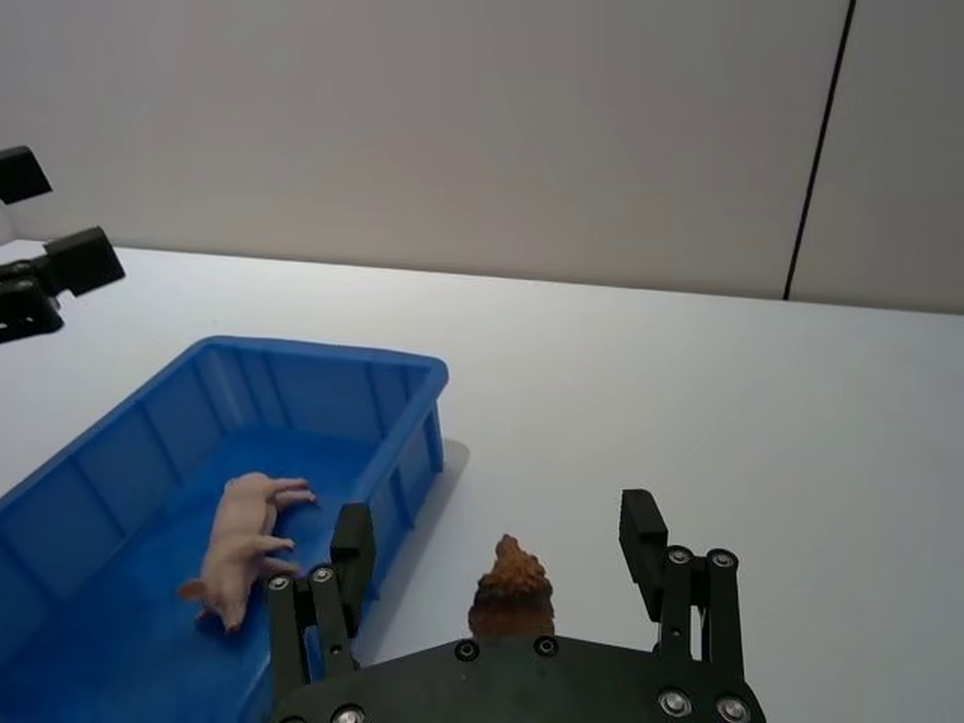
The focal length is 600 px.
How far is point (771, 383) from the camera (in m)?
0.42
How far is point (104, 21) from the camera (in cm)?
58.1
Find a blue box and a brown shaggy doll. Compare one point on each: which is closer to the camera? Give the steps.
Blue box: at (324, 398), depth ≈ 38.7 cm
Brown shaggy doll: at (512, 592), depth ≈ 22.5 cm
Depths: 22.5 < 38.7
Closer: brown shaggy doll
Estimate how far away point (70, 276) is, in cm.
19.7
